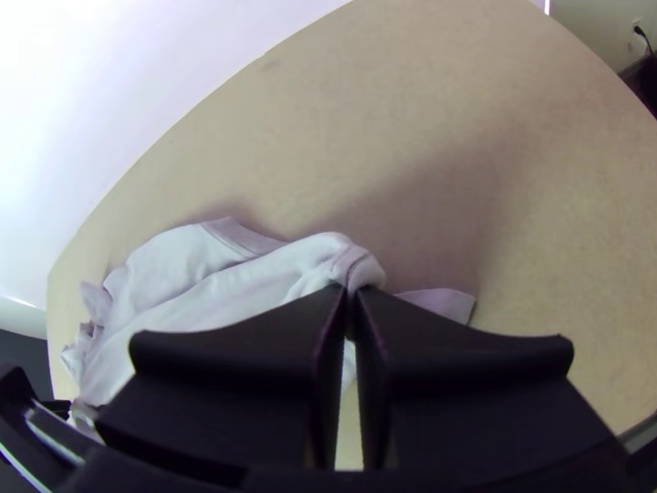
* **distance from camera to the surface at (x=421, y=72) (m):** 0.25
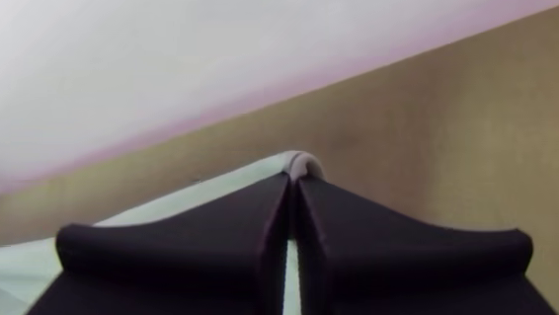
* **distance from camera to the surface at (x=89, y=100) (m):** 0.23
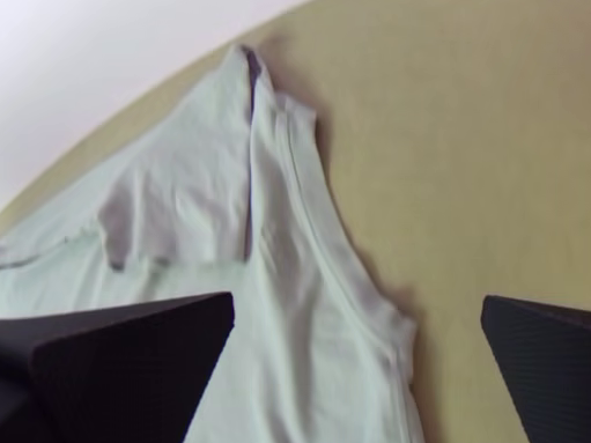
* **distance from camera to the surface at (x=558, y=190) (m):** 0.22
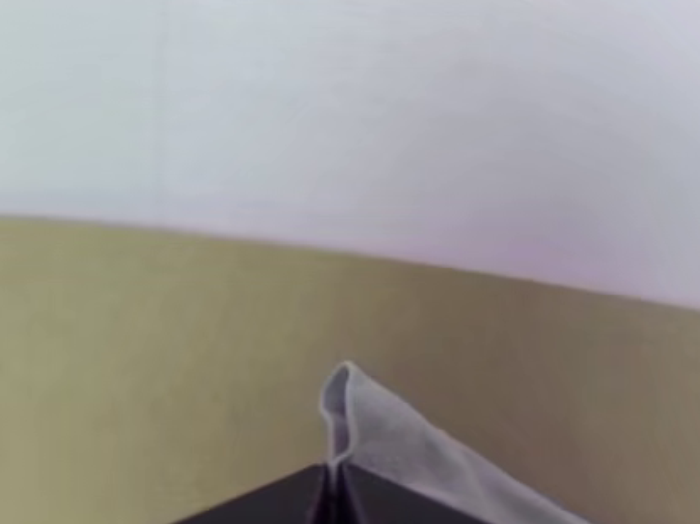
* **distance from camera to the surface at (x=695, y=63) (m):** 0.21
